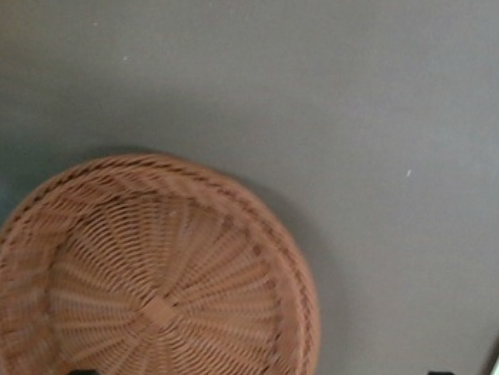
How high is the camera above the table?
The camera is at 48.6 cm.
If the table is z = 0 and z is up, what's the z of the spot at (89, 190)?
It's 3.6 cm up.
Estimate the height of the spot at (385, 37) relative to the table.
It's 0.0 cm up.
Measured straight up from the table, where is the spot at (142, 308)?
It's 1.7 cm up.
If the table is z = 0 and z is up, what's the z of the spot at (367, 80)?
Its height is 0.0 cm.
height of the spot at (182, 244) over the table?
Its height is 1.6 cm.
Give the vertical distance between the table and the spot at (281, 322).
Its height is 1.8 cm.
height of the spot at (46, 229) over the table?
Its height is 3.1 cm.
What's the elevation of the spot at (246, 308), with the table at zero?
It's 1.7 cm up.
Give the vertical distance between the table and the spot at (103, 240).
Its height is 1.5 cm.
